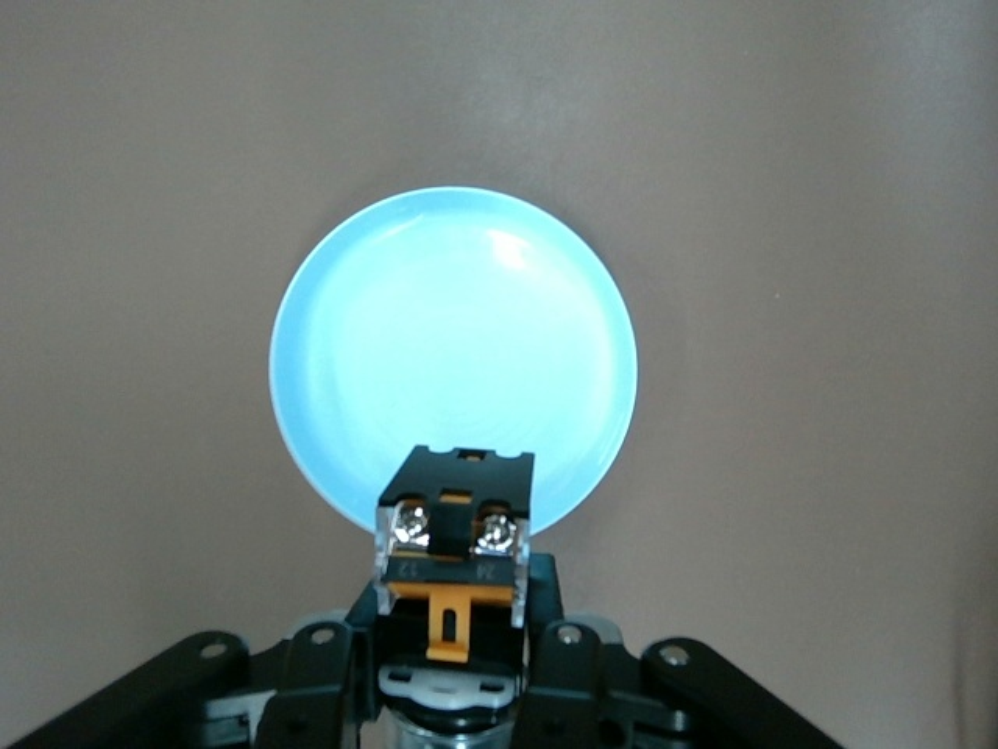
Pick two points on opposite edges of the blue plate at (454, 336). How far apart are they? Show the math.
Physical size ≈ 18.5 cm
Edge pixels: (270, 358), (637, 361)
Size in the image = sqrt((637 - 270)^2 + (361 - 358)^2) = 367 px
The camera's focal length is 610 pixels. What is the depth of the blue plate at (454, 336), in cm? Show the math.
Distance = focal length * physical size / size in the image = 610 * 18.5 / 367 = 30.7 cm
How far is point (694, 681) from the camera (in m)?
0.102
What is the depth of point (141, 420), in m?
0.327
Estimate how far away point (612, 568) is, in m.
0.341
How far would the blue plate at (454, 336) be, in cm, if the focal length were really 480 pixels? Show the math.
Distance = focal length * physical size / size in the image = 480 * 18.5 / 367 = 24.2 cm
